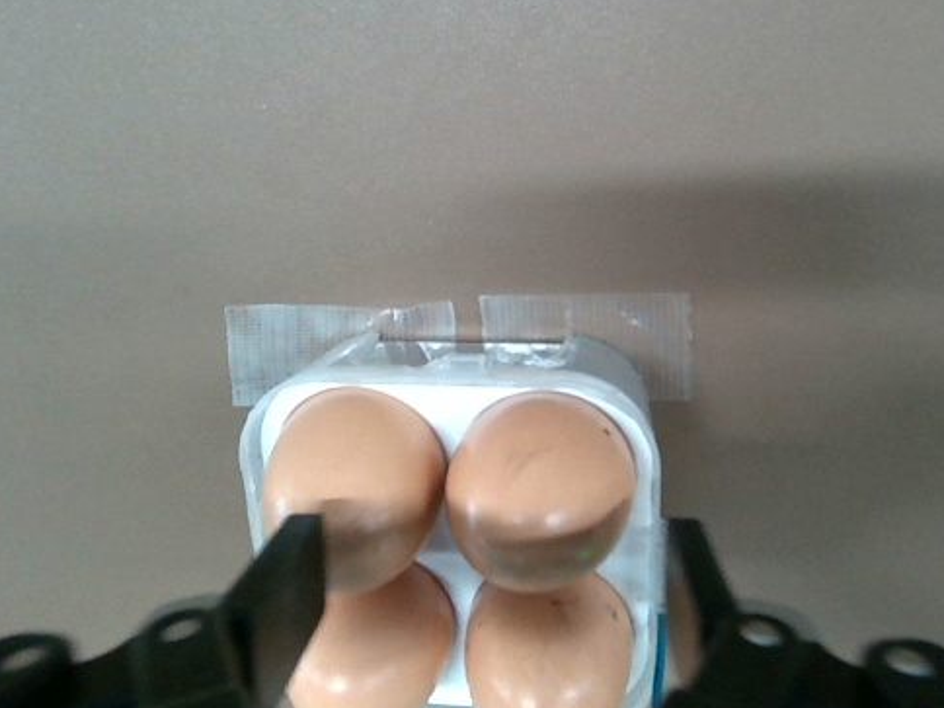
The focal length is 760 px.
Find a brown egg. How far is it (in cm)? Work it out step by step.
Location: (355, 457)
Edge pixels: (274, 451), (431, 525)
Size in pixels = sqrt((431 - 274)^2 + (525 - 451)^2) = 174 px
Physical size: about 4.0 cm
Depth = focal length * physical size / size in pixels = 760 * 4.0 / 174 = 17.5 cm
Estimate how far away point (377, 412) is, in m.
0.175
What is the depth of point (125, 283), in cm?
21.5
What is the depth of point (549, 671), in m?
0.168
